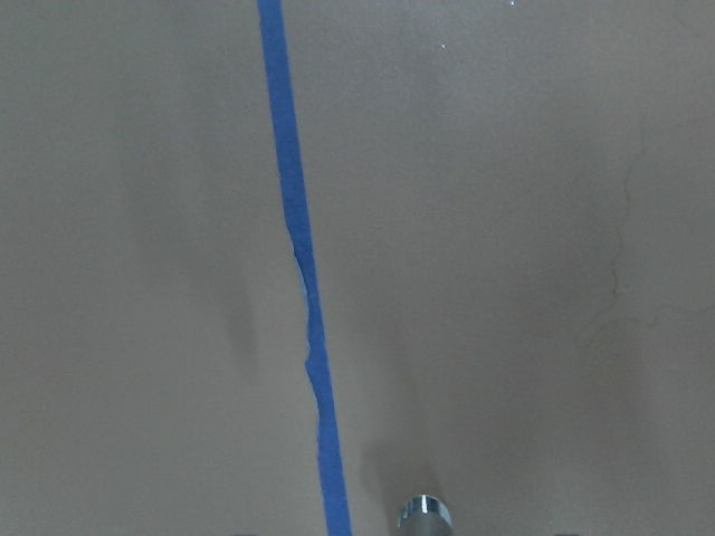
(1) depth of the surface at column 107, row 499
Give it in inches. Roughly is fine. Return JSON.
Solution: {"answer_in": 9}
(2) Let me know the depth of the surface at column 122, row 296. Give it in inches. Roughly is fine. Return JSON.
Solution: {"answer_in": 9}
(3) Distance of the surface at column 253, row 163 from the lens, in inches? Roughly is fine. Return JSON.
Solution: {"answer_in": 9}
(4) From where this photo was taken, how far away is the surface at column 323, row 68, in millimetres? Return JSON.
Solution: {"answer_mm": 213}
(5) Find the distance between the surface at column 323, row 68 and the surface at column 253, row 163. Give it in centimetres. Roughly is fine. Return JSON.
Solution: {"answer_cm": 5}
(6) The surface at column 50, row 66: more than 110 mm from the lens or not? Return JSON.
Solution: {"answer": true}
